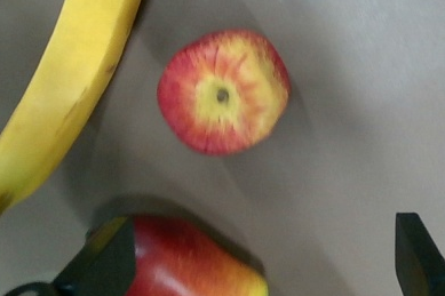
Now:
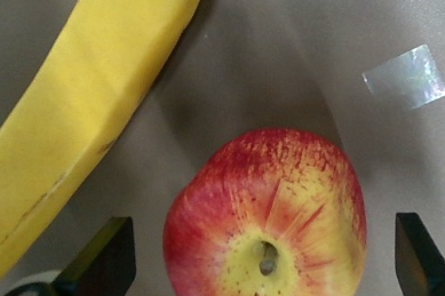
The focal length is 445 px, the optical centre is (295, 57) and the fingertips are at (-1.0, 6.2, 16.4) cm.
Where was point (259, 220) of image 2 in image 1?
[211, 69]
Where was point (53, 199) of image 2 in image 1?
[82, 106]
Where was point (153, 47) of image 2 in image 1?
out of view
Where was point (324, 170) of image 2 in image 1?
[247, 40]
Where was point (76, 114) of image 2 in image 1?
[87, 46]
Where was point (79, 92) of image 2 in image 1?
[87, 29]
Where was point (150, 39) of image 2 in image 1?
out of view
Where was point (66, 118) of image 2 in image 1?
[82, 49]
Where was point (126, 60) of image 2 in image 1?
[114, 1]
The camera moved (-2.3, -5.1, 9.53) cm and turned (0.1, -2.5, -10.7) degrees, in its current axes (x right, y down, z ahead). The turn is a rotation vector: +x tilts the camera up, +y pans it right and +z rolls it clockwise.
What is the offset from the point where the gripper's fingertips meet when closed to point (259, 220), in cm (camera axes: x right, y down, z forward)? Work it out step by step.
Match in image 1: (211, 69)
Lens distortion: small
Corrected for the turn = (211, 69) rotated by (-0.1, 2.5, 10.7) degrees = (230, 56)
Disparity in y = 56 - 220 = -164 px
Pixels from centre = 56 - 57 = -1 px
Depth = (focal length * move down - pixels from centre * move ahead) / disparity = (445 * (-5.1) - (-1) * 9.53) / (-164) = (-2269.5 - (-9.53)) / (-164) = -2259.97 / (-164) = 13.8 cm
Right of the camera = (x - centre x) * depth / focal length = (259 - 295) * 13.8 / 445 = -1.1 cm
Down from the camera = (y - centre y) * depth / focal length = (220 - 57) * 13.8 / 445 = 5.1 cm
From the fingertips = (right, down, depth) - fingertips = (-1.1, 5.1, 13.8) - (-1.0, 6.2, 16.4) = (-0.1, -1.1, -2.6) cm
Between the fingers? maybe
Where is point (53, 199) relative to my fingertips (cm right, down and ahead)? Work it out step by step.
Match in image 1: (82, 106)
Lens distortion: small
Corrected for the turn = (82, 106) rotated by (-0.1, 2.5, 10.7) degrees = (100, 68)
Disparity in y = 68 - 199 = -131 px
Pixels from centre = 68 - 57 = 11 px
Depth = (focal length * move down - pixels from centre * move ahead) / disparity = (445 * (-5.1) - 11 * 9.53) / (-131) = (-2269.5 - 104.83) / (-131) = -2374.33 / (-131) = 18.1 cm
Right of the camera = (x - centre x) * depth / focal length = (53 - 295) * 18.1 / 445 = -9.8 cm
Down from the camera = (y - centre y) * depth / focal length = (199 - 57) * 18.1 / 445 = 5.8 cm
From the fingertips = (right, down, depth) - fingertips = (-9.8, 5.8, 18.1) - (-1.0, 6.2, 16.4) = (-8.8, -0.4, 1.7) cm
Between the fingers? no
